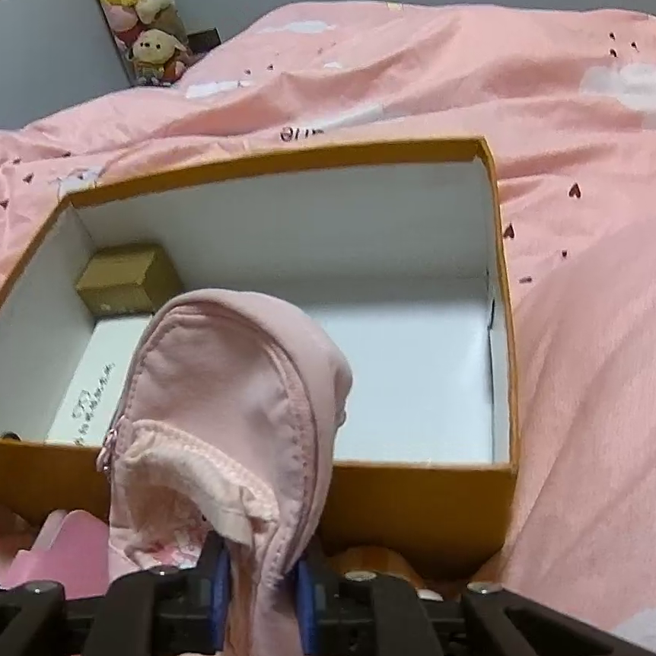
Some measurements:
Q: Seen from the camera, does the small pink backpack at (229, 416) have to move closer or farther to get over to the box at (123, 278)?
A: Farther
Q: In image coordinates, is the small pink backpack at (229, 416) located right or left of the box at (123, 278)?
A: Right
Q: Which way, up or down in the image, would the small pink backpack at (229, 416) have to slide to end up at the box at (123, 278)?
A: Up
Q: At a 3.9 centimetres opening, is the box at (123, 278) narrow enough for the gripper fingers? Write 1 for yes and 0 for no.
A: 0
